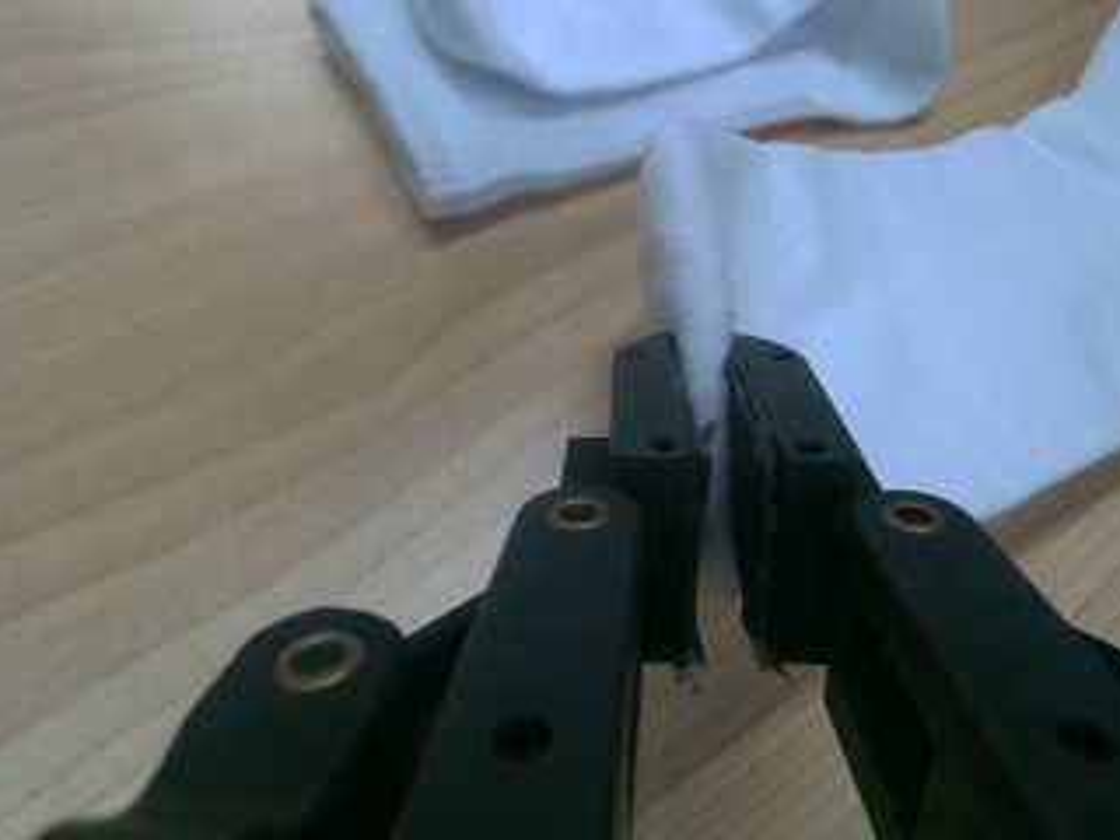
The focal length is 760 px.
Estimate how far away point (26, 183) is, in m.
0.151
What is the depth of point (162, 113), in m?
0.165
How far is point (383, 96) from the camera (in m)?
0.160
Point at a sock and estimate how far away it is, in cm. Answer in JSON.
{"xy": [523, 117], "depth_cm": 16.8}
